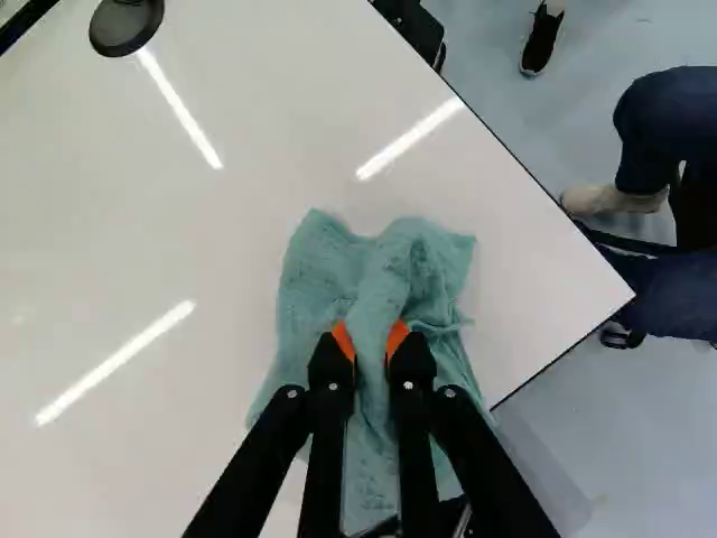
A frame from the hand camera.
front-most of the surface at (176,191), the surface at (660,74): The surface at (176,191)
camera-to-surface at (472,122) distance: 9 inches
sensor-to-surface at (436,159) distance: 9 inches
